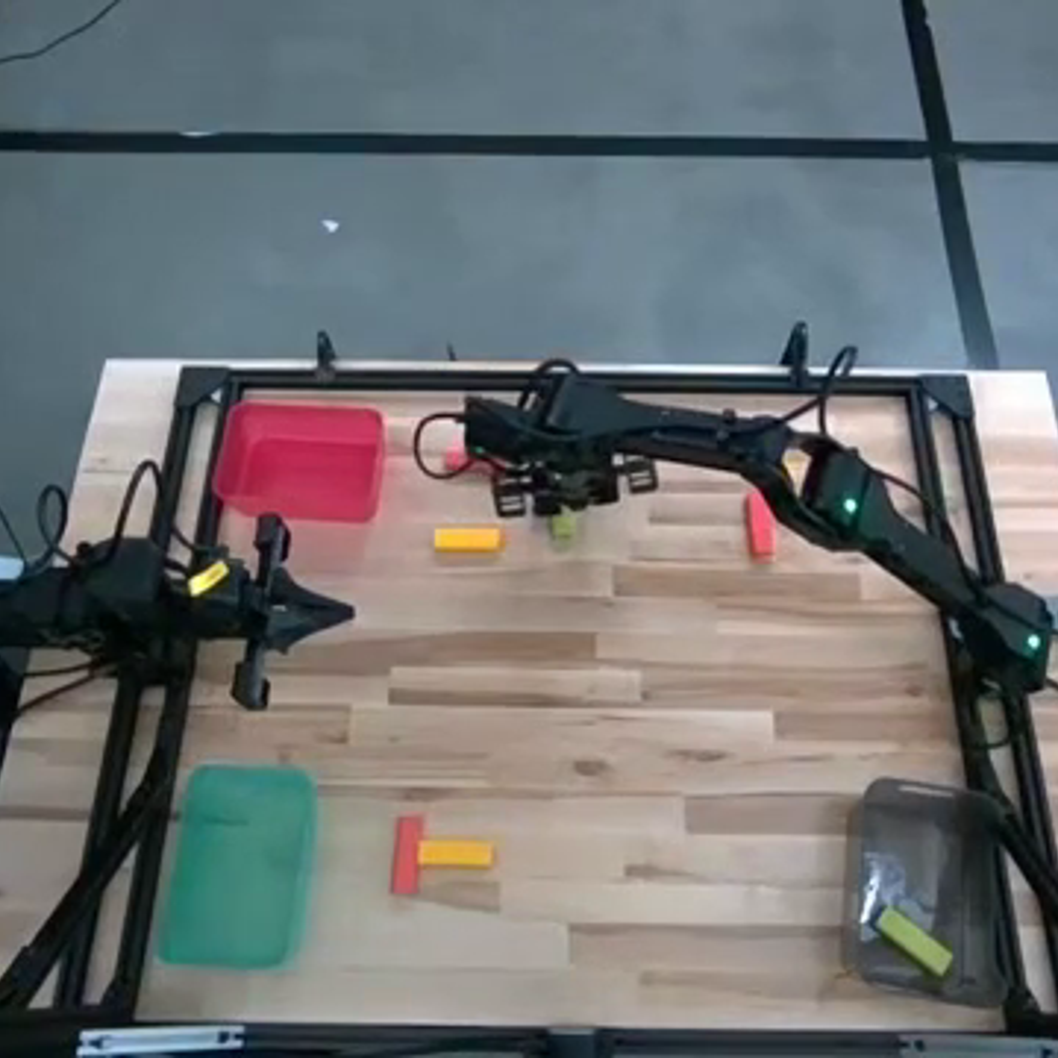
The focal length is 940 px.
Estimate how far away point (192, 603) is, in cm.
85.4
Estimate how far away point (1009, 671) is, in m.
0.919
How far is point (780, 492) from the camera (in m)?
0.811
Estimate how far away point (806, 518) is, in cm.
81.2
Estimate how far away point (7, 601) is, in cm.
86.5
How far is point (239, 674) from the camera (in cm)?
82.8
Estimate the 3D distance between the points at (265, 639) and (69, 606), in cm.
18.4
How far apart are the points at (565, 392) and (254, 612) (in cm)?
35.3
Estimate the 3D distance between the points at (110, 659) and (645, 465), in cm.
58.0
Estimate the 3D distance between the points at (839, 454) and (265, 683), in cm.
57.1
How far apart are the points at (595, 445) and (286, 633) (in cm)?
34.1
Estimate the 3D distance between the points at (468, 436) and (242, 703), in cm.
33.4
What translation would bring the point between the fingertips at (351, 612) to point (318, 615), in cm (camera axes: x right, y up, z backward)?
-2.8, -0.2, 1.2
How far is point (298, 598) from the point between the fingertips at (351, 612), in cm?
5.0
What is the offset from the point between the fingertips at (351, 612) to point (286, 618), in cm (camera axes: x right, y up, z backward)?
-5.5, -0.4, 2.1
